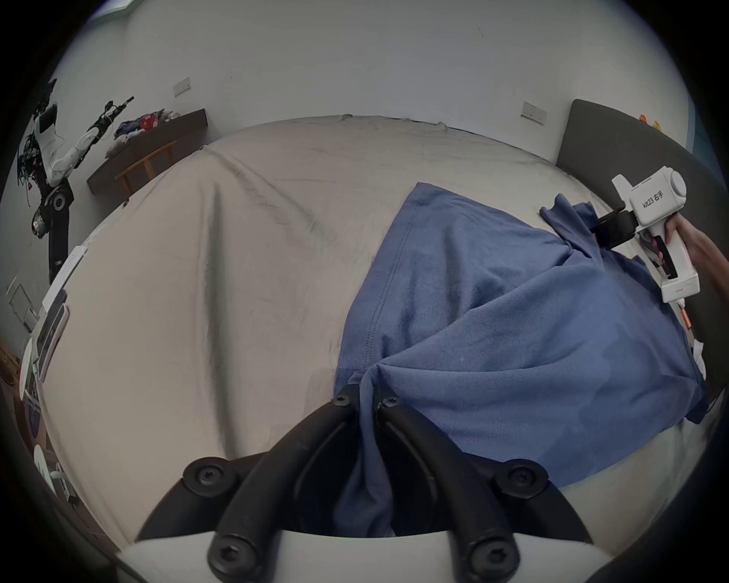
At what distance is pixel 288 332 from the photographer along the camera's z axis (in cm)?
14.0

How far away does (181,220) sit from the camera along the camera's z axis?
0.778 ft

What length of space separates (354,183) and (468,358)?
0.264 meters

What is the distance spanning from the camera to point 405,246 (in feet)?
0.628

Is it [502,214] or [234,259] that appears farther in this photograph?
[502,214]

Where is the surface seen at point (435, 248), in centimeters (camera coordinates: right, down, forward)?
(6.5, -3.9, 18.9)

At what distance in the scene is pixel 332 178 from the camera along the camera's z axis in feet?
0.970

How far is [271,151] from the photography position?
17.27 inches

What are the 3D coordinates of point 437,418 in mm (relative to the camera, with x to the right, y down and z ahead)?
(40, 69, 101)

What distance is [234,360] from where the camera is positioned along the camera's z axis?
126mm

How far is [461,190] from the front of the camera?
290mm

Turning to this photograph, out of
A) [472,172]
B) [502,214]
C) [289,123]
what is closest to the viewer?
[502,214]

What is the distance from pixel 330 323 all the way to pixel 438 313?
74mm

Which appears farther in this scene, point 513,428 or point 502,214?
point 502,214

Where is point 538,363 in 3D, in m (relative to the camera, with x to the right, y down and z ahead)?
(0.122, 0.050, 0.115)

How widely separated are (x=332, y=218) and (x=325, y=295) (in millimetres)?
103

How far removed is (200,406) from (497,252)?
0.278 m

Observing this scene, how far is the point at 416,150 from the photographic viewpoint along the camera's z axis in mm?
436

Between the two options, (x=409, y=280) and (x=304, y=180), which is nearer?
(x=409, y=280)

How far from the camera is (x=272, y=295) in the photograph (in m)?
0.158

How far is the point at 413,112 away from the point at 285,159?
937 mm

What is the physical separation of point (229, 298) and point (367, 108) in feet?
4.042

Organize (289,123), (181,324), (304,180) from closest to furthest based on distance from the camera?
(181,324)
(304,180)
(289,123)
